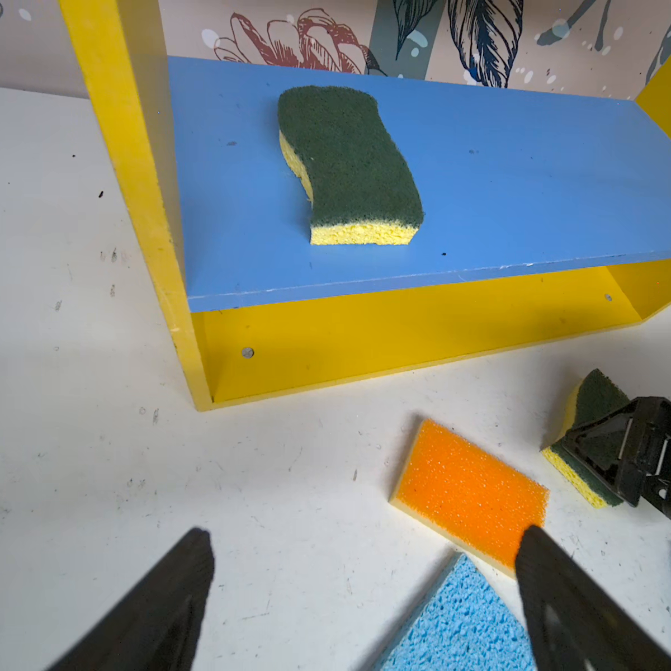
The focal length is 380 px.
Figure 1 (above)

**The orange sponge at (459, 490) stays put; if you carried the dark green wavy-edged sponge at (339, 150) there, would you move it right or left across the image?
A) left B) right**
B) right

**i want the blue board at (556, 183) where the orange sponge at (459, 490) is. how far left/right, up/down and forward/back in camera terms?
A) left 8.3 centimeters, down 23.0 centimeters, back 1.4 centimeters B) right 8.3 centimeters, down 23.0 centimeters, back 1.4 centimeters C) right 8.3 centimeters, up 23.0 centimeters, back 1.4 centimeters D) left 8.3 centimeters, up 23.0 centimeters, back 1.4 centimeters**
A) left 8.3 centimeters, down 23.0 centimeters, back 1.4 centimeters

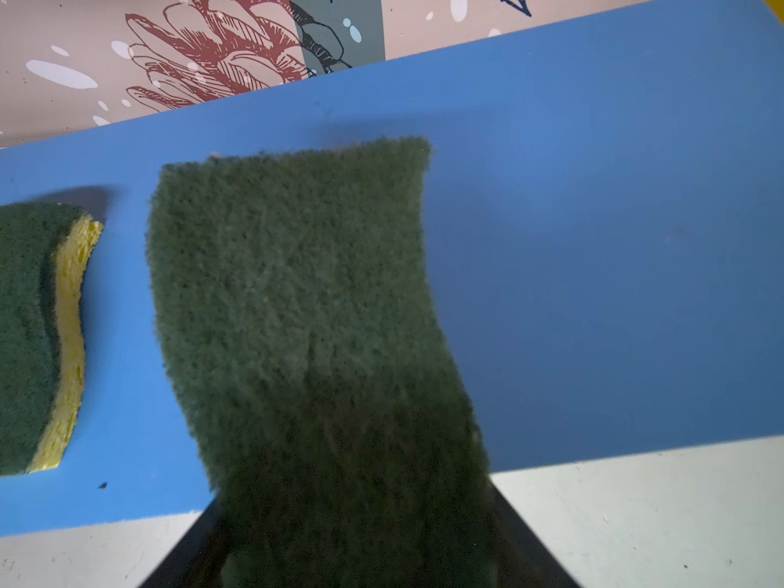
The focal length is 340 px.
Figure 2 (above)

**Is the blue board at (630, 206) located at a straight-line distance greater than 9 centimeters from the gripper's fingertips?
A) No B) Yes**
B) Yes

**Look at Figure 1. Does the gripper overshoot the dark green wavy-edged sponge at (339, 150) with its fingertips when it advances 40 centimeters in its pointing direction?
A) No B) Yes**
B) Yes

